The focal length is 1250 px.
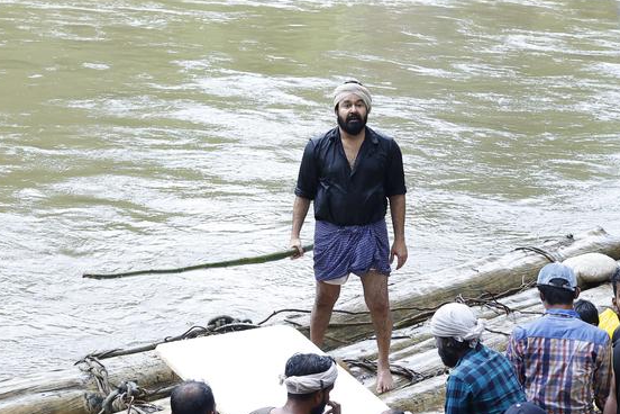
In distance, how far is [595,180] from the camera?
47.8 ft

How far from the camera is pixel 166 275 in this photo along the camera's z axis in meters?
10.7

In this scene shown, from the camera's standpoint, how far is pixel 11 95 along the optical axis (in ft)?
54.3

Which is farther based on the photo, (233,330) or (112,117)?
(112,117)

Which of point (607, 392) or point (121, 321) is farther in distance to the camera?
point (121, 321)

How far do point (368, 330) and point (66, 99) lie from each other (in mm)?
9308

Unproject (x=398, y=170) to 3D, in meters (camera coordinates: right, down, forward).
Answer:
(0.52, -0.21, 7.40)

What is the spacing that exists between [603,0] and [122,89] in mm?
15878

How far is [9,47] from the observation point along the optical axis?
63.3 ft

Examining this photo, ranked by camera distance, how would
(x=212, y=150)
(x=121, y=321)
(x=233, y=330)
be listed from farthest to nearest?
(x=212, y=150)
(x=121, y=321)
(x=233, y=330)

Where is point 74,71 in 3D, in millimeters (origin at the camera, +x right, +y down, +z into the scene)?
(-3420, -1966, 18135)

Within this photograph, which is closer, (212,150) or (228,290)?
(228,290)

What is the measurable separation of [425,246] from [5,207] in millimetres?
4110

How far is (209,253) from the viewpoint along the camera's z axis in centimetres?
1122

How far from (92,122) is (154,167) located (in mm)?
2078

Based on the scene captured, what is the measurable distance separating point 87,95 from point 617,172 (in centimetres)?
700

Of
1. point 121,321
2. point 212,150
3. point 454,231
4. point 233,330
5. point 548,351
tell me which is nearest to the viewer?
point 548,351

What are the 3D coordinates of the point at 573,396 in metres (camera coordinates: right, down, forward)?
(1.17, 0.84, 5.58)

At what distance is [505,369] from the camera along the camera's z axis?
17.9ft

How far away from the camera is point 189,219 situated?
39.9 feet

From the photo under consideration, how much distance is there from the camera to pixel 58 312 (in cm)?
977

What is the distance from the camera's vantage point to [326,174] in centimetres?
735

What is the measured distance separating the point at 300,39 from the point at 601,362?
54.3ft
